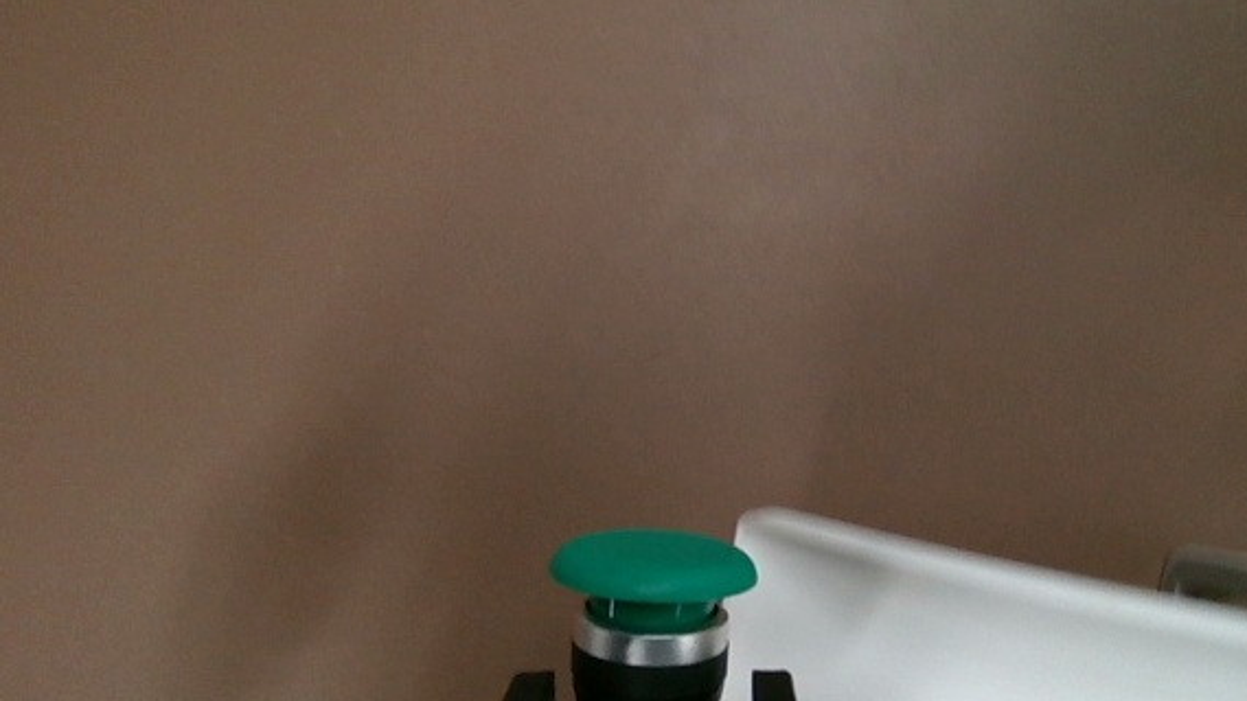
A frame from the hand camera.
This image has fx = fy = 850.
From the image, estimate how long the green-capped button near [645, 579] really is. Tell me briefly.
Maybe 1.4 in.
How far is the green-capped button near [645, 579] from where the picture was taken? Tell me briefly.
It's about 5.8 in away.
